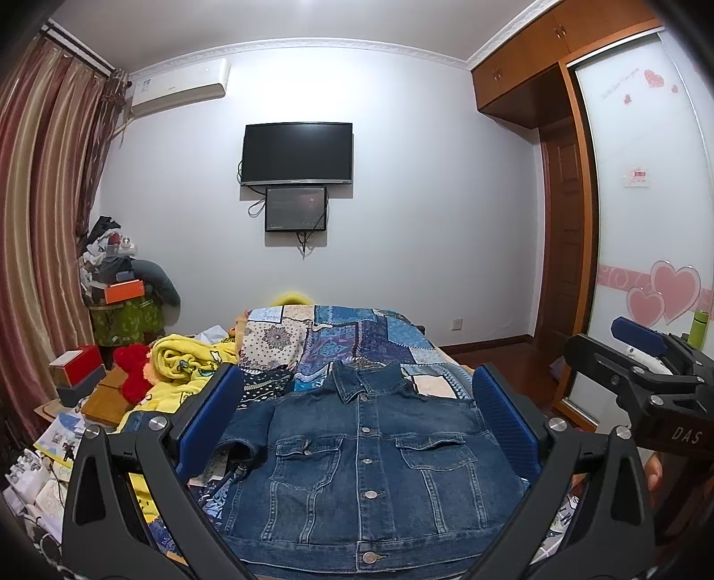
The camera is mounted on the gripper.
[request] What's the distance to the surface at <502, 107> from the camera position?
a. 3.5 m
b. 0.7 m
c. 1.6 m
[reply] c. 1.6 m
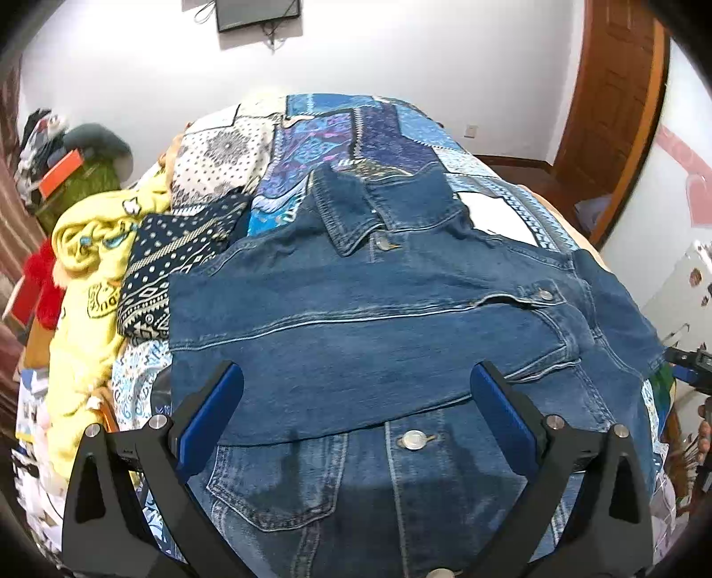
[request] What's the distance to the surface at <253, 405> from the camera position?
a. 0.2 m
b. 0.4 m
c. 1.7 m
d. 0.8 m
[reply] a. 0.2 m
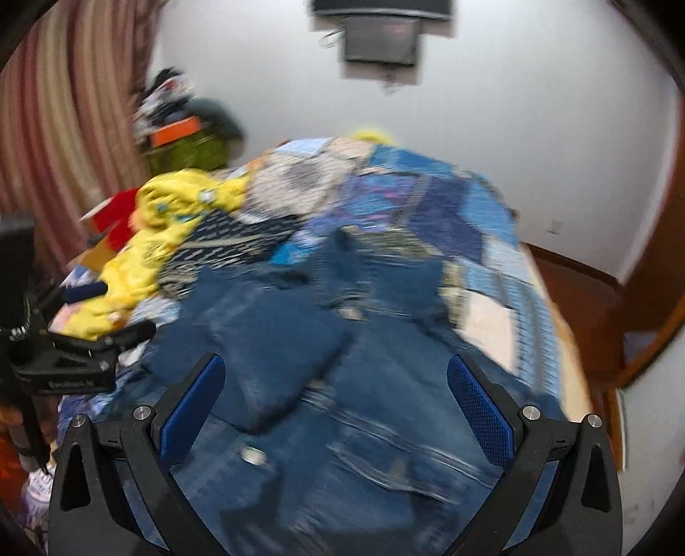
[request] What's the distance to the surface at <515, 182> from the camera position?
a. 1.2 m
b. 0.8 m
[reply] a. 1.2 m
